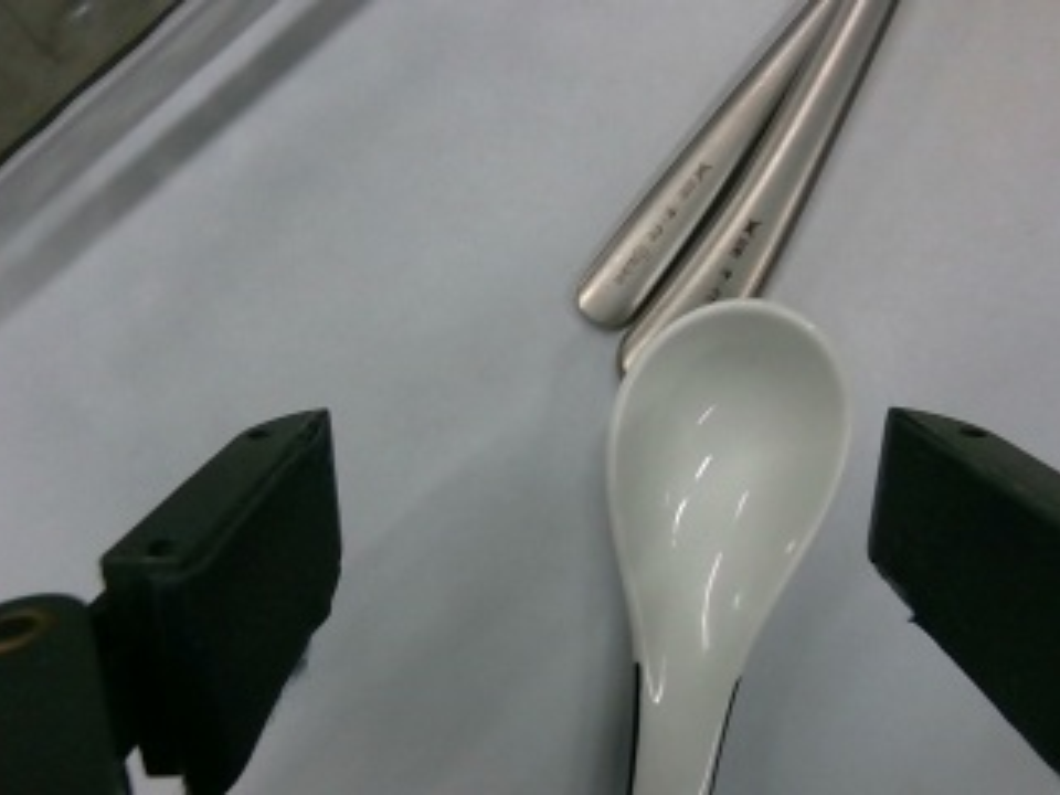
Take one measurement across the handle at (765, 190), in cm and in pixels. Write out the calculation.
Real size ≈ 1.3 cm
Endpoints: (743, 175), (799, 212)
Size in pixels = √((799 - 743)² + (212 - 175)²) = 67 px
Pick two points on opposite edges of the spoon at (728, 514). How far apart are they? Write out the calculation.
Real size ≈ 7.3 cm
Endpoints: (728, 303), (728, 703)
Size in pixels = 703 - 303 = 400 px
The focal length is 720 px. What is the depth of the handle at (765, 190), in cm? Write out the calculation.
Depth = focal length · real size / size in pixels = 720 · 1.3 / 67 = 14.0 cm
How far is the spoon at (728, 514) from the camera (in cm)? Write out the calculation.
Depth = focal length · real size / size in pixels = 720 · 7.3 / 400 = 13.1 cm
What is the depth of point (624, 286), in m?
0.14
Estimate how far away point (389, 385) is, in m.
0.14
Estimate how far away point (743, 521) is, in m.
0.13
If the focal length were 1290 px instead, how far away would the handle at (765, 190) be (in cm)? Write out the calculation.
Depth = focal length · real size / size in pixels = 1290 · 1.3 / 67 = 25.0 cm
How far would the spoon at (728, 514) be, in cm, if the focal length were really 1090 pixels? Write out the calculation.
Depth = focal length · real size / size in pixels = 1090 · 7.3 / 400 = 19.9 cm
